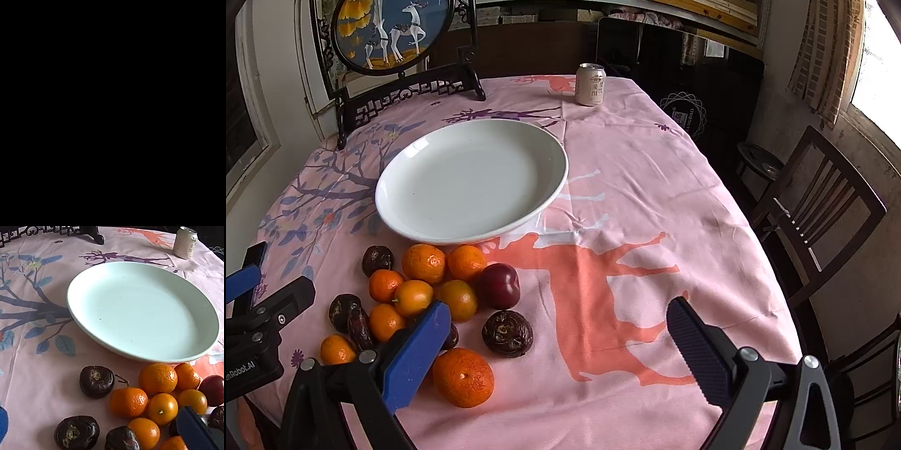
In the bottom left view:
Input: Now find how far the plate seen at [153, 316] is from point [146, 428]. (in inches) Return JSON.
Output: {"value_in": 7.9}
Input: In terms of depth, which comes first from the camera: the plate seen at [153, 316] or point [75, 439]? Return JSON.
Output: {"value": "point [75, 439]"}
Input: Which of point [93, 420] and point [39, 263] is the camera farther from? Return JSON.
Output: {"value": "point [39, 263]"}
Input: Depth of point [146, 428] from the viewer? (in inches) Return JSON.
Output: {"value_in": 7.3}
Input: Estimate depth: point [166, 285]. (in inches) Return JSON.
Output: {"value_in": 15.8}
